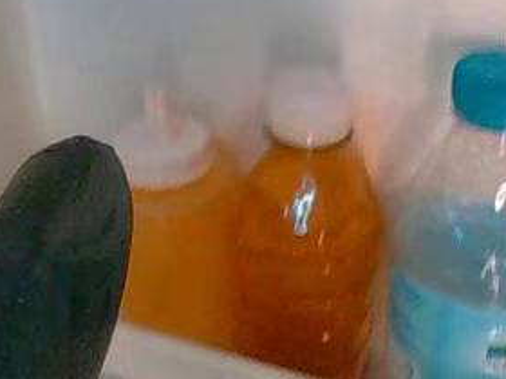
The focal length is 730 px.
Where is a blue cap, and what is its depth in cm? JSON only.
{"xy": [501, 87], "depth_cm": 21.1}
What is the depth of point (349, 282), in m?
0.25
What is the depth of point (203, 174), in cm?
26.5
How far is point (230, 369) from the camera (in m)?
0.25
